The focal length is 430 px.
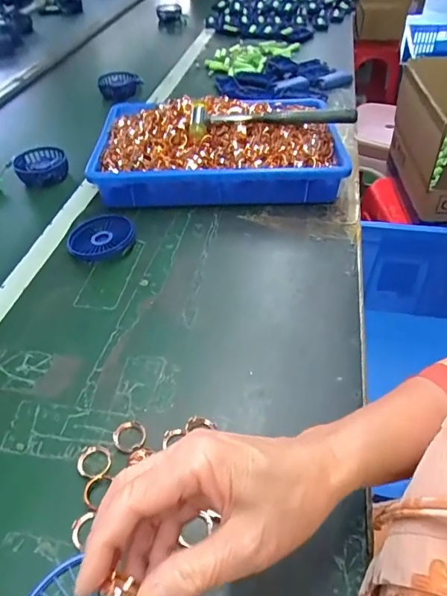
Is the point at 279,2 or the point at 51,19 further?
the point at 51,19

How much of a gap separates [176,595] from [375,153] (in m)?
1.258

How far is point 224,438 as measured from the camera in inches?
9.33

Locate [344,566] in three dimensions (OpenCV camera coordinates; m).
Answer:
(0.088, 0.196, 0.312)

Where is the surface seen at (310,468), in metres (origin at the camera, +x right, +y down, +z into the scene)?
(0.048, 0.094, 0.236)

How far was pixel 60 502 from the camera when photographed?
347 millimetres

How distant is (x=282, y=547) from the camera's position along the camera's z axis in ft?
0.713

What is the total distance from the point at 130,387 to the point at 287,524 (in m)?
0.237

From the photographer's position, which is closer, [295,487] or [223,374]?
[295,487]

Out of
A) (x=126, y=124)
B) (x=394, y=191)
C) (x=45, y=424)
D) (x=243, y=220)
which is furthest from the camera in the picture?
(x=394, y=191)

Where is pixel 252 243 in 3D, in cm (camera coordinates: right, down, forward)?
(3.8, -7.2, 56.4)

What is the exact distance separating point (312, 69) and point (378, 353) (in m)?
0.662

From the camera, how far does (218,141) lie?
62.2cm

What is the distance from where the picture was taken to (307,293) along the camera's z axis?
50.5 cm

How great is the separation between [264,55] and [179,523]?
3.545 ft

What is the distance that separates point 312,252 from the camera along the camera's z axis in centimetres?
55.6

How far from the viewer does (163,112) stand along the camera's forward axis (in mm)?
669

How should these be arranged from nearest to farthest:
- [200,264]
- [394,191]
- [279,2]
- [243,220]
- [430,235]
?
1. [200,264]
2. [243,220]
3. [430,235]
4. [394,191]
5. [279,2]

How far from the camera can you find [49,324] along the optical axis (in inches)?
19.01

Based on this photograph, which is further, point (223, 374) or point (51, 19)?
point (51, 19)

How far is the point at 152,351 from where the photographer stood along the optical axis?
17.64 inches

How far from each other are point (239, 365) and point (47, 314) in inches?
9.16

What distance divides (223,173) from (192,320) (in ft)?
0.707
